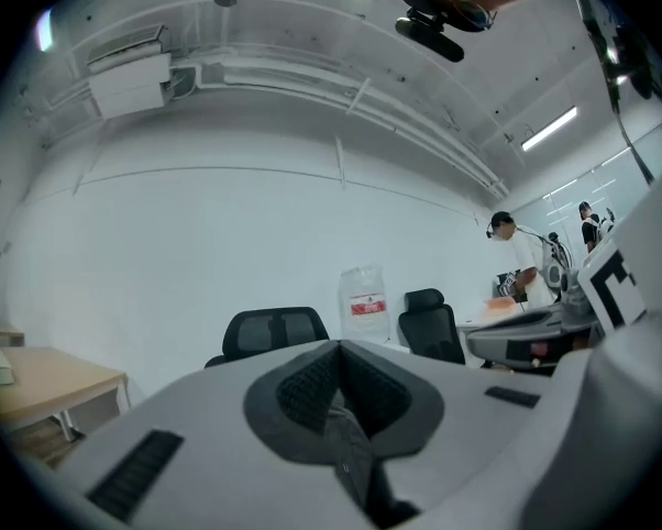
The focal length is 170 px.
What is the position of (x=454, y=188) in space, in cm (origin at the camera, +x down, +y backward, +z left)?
(-115.9, -201.1, -186.4)

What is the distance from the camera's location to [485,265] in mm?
1778

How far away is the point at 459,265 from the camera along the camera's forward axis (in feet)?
4.977

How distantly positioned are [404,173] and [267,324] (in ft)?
6.294

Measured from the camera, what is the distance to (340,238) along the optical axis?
3.623 ft

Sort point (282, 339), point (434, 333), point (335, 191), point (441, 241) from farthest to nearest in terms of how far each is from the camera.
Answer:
point (441, 241), point (335, 191), point (434, 333), point (282, 339)

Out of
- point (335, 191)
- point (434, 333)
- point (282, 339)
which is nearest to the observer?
point (282, 339)

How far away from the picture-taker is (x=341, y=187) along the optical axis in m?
1.233

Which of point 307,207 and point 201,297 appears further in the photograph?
point 307,207

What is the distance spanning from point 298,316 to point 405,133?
1.872m

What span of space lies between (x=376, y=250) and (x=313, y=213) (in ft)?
1.690

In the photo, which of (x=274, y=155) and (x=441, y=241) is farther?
(x=441, y=241)

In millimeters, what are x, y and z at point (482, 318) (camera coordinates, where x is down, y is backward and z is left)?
(506, -1174, -1399)

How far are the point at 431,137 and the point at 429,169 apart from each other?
582 millimetres

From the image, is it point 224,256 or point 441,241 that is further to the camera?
point 441,241

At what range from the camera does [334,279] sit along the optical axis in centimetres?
101.3

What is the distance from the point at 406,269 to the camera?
1.227m

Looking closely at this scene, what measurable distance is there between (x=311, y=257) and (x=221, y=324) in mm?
623

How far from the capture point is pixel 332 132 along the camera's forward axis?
4.634ft

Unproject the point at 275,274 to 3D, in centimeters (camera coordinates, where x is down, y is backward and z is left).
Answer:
(5.3, -90.7, 31.1)

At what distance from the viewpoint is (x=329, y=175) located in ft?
4.022

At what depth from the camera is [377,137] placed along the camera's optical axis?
1650mm

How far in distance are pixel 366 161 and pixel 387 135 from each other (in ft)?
2.679
